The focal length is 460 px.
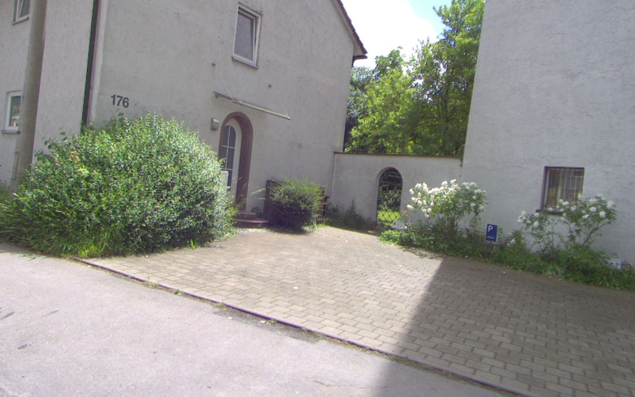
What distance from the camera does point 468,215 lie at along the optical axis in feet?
41.0

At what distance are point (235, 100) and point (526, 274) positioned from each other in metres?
7.35

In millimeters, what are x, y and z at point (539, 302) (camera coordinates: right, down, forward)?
(3236, 1466, 7051)

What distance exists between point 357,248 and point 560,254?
4.50m

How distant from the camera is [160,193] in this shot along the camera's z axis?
7.42m

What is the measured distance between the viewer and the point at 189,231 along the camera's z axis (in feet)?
25.8

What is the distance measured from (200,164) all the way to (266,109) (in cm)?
503

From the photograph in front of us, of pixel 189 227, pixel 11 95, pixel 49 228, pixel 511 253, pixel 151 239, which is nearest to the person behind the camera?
pixel 49 228

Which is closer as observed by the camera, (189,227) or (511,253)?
(189,227)

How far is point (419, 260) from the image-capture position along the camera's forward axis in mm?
9708

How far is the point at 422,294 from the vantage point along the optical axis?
6.58m

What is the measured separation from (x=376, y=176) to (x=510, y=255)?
17.2 ft

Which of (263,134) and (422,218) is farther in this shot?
(422,218)

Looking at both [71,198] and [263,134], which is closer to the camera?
[71,198]

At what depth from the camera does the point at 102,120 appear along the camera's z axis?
8.66m

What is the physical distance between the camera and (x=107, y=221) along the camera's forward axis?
21.2ft

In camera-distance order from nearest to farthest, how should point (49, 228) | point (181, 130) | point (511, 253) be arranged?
point (49, 228)
point (181, 130)
point (511, 253)

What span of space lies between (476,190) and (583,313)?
4534 mm

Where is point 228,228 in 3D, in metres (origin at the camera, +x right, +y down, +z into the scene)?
(-1.95, 0.63, 9.77)

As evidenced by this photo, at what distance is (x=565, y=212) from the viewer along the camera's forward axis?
9992 millimetres

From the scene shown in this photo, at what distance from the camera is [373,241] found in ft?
38.8

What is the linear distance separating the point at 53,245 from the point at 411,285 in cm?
523

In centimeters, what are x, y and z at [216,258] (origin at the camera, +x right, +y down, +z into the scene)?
(-161, 92, 716)
